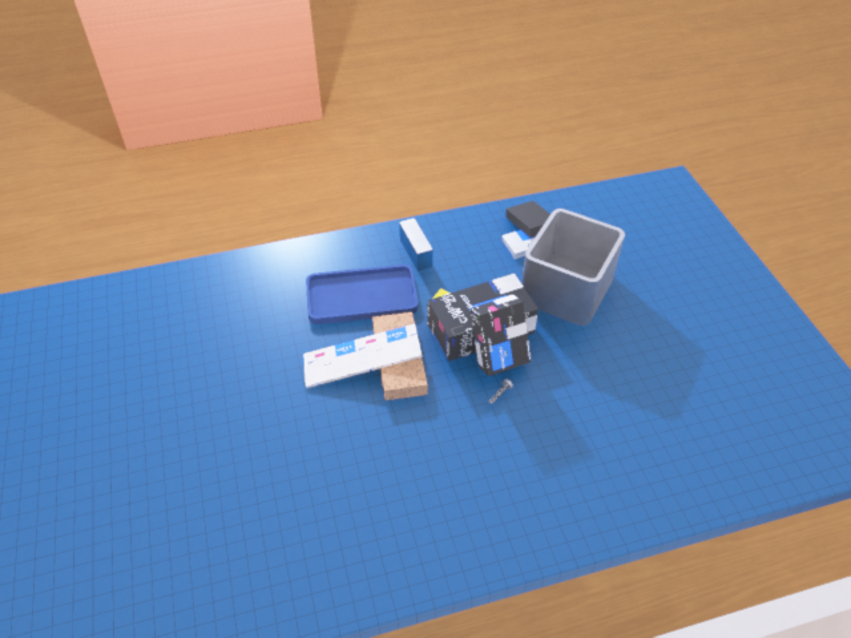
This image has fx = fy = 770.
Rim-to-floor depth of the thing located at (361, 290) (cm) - 0.9 cm
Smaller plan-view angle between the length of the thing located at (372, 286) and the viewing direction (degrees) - 82 deg
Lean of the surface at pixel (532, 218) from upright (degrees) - 75 deg
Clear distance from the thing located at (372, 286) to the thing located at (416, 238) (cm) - 1.0 cm
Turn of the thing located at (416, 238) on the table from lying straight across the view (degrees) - 68 deg
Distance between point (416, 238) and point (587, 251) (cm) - 25.6 cm
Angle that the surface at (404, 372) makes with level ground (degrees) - 0 deg
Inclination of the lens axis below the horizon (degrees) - 49 deg
